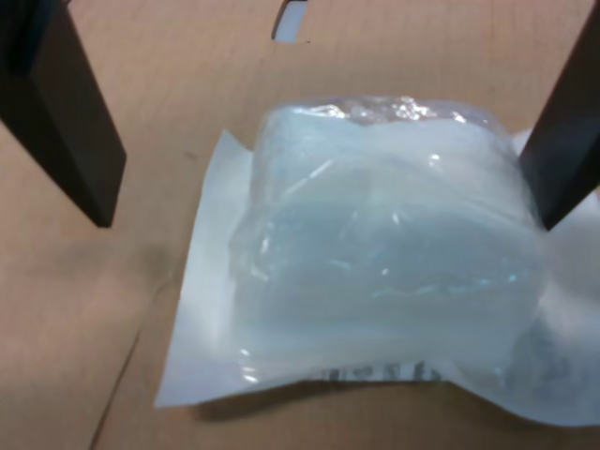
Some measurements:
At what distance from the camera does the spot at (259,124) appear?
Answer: 15.9 cm
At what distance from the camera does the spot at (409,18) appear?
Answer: 18.5 cm
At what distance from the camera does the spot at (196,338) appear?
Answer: 11.3 cm
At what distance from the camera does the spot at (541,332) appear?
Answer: 10.5 cm
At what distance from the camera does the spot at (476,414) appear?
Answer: 10.6 cm
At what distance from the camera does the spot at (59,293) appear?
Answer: 12.9 cm
